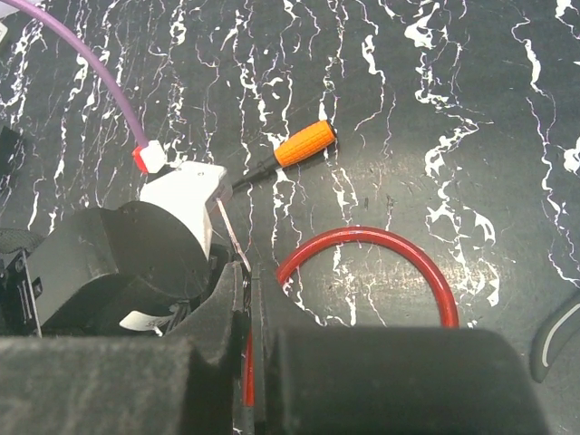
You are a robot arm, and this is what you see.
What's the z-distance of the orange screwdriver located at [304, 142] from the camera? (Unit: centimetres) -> Close to 39.7 cm.
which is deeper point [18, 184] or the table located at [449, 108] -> The more distant is point [18, 184].
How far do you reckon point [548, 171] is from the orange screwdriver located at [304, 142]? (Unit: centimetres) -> About 21.3 cm.
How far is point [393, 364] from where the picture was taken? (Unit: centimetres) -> Approximately 3.3 cm.
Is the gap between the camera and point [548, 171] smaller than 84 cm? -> yes
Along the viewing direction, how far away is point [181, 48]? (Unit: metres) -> It's 0.524 m away.
